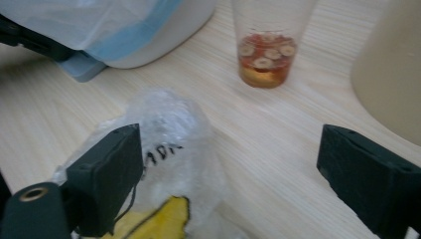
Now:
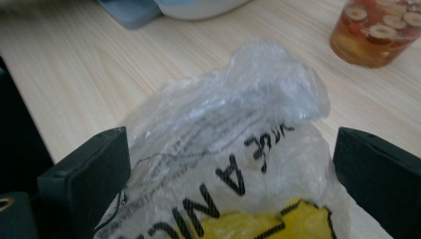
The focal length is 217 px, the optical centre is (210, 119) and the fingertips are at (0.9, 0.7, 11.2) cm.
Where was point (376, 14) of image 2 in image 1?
[260, 50]
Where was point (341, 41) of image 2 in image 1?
[242, 71]
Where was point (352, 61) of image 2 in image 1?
[255, 85]
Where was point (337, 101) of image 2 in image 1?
[241, 118]
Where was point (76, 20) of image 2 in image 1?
[38, 80]
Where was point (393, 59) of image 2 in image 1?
[285, 79]
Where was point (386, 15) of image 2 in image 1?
[267, 50]
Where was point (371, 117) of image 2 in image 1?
[266, 127]
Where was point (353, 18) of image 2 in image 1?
[244, 54]
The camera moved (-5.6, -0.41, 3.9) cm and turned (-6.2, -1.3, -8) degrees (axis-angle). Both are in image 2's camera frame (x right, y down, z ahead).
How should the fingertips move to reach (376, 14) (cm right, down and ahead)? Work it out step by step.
Match in image 1: (260, 50)
Lens distortion: small
With the camera's turn undone = (260, 50) rotated by (6.2, 1.3, 8) degrees = (279, 31)
Parallax in x = 279 - 376 = -97 px
Pixels from centre = 279 - 210 = 69 px
Depth = (focal length * move right - pixels from centre * move ahead) / parallax = (217 * (-5.6) - 69 * 3.9) / (-97) = (-1215.2 - 269.1) / (-97) = -1484.3 / (-97) = 15.3 cm
Right of the camera ≈ 11.9 cm
Down from the camera ≈ -7.5 cm
Offset = (right, down, depth) - fingertips = (11.9, -7.5, 15.3) - (0.9, 0.7, 11.2) = (11.0, -8.2, 4.1) cm
Between the fingers? no
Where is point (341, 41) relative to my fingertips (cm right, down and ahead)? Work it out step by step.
Match in image 1: (242, 71)
Lens distortion: small
With the camera's turn undone = (242, 71) rotated by (6.2, 1.3, 8) degrees = (256, 51)
Parallax in x = 256 - 341 = -85 px
Pixels from centre = 256 - 210 = 46 px
Depth = (focal length * move right - pixels from centre * move ahead) / parallax = (217 * (-5.6) - 46 * 3.9) / (-85) = (-1215.2 - 179.4) / (-85) = -1394.6 / (-85) = 16.4 cm
Right of the camera ≈ 10.0 cm
Down from the camera ≈ -6.0 cm
Offset = (right, down, depth) - fingertips = (10.0, -6.0, 16.4) - (0.9, 0.7, 11.2) = (9.1, -6.7, 5.2) cm
Between the fingers? no
